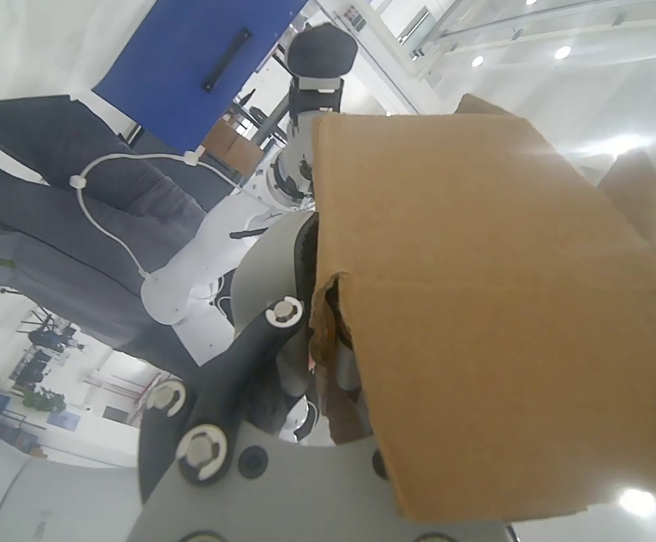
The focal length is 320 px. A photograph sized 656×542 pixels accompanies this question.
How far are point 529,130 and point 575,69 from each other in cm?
605.9

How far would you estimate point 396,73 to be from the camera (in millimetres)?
5674

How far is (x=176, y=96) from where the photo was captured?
56.8cm

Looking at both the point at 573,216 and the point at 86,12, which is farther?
the point at 86,12

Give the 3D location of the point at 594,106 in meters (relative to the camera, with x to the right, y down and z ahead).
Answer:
(3.691, -2.241, 4.025)

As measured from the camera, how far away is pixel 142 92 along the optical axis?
543 mm

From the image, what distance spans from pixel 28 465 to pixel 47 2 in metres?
0.461

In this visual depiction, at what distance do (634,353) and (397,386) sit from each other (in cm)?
5.6

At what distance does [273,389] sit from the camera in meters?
0.085

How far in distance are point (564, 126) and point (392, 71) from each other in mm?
3083

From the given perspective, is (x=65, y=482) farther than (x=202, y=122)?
No

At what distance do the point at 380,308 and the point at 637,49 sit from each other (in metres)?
5.817

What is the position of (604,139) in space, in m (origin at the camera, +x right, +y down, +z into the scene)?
(3.760, -1.763, 4.002)

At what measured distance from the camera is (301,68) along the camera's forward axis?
246mm

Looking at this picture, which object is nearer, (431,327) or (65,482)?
(431,327)

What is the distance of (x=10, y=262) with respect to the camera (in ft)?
1.927

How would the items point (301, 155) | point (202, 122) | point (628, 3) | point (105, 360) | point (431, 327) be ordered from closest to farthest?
point (431, 327) → point (301, 155) → point (202, 122) → point (628, 3) → point (105, 360)

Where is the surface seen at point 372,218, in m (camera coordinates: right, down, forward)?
(0.012, -0.015, 0.087)

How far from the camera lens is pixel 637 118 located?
11.865 ft

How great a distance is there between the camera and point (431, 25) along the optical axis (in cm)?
585.5

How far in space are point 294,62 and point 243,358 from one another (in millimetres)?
250

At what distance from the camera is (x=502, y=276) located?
0.078m

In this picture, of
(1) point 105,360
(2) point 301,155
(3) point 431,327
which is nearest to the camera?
(3) point 431,327
